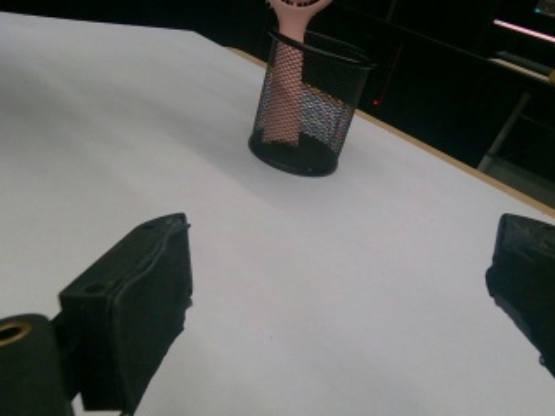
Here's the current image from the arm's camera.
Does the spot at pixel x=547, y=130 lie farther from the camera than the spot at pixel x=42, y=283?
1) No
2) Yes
2
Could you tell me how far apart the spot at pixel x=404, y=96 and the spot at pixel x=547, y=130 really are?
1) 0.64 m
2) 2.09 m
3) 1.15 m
1
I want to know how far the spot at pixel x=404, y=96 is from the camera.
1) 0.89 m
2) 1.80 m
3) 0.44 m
2
